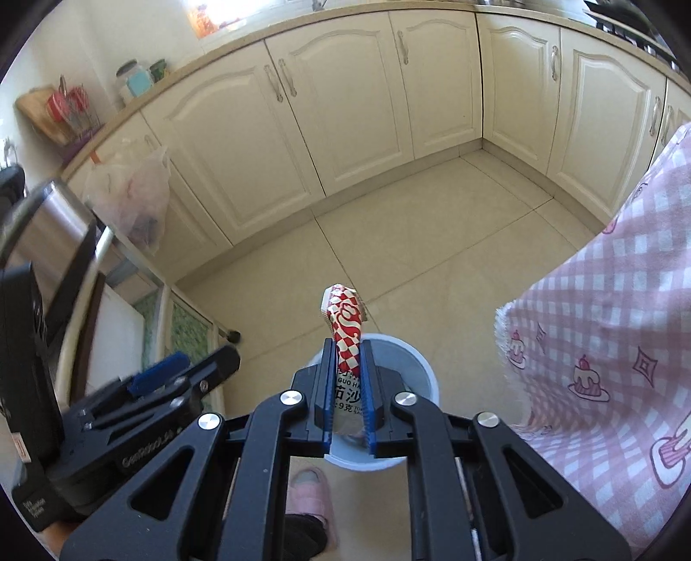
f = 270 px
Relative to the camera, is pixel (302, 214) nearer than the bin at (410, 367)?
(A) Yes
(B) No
B
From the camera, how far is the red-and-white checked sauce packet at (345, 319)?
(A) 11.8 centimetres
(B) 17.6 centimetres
A
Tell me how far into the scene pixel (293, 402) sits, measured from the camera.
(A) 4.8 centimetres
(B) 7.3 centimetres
B
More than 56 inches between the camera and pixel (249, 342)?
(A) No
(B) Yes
A
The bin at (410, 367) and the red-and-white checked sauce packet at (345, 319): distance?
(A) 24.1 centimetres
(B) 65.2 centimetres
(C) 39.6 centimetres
C
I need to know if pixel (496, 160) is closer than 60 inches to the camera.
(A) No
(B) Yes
B
